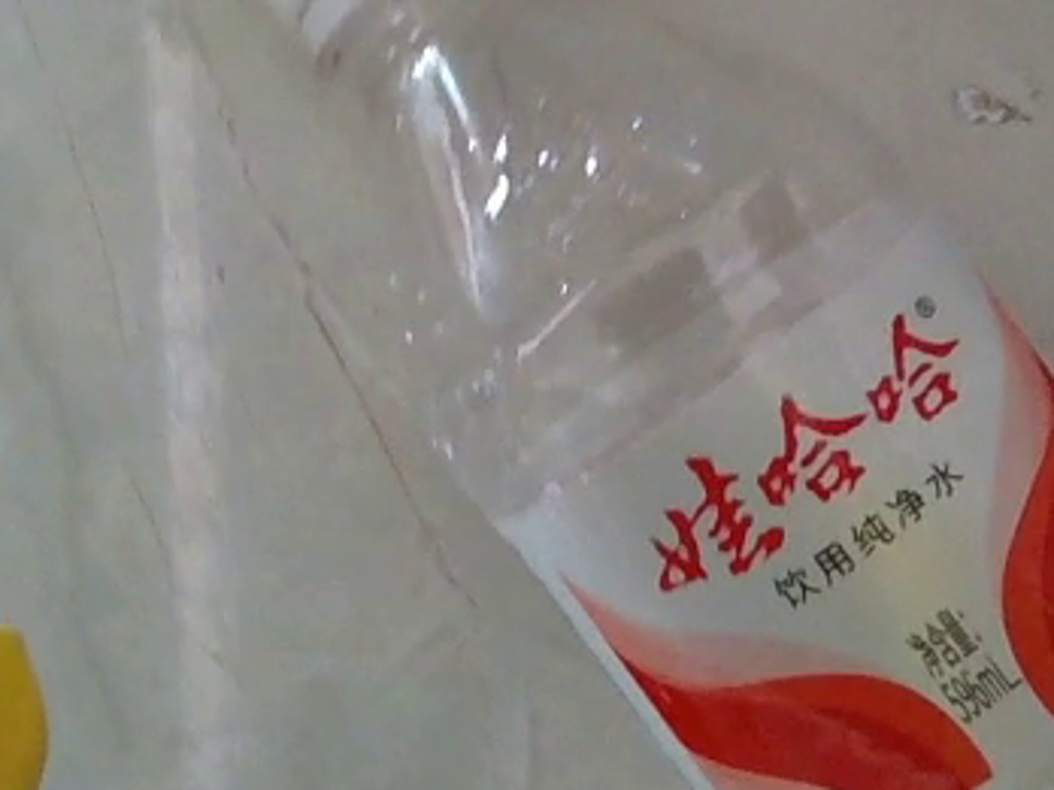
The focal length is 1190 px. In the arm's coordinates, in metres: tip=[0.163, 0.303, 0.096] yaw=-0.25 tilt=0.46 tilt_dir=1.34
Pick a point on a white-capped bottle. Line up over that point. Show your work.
White-capped bottle: pixel (770, 543)
Where the gripper would land: (593, 596)
Gap right in the image ~ 0.017 m
Gap up in the image ~ 0.005 m
Image right, in the arm's axes = (cos(yaw), sin(yaw)) = (cos(-0.25), sin(-0.25)) = (0.969, -0.247)
Image up, in the arm's axes = (-sin(yaw), cos(yaw)) = (0.247, 0.969)
Move = gap right * image right + gap up * image up = 0.017 * (0.969, -0.247) + 0.005 * (0.247, 0.969) = (0.018, 0.001) m
Goal = tip + move = (0.163, 0.303) + (0.018, 0.001) = (0.181, 0.304) m
Distance to move = sqrt(0.018**2 + 0.001**2) = 0.018 m
Lined up before moving (within 0.02 m)? 0.018 < 0.02, so yes
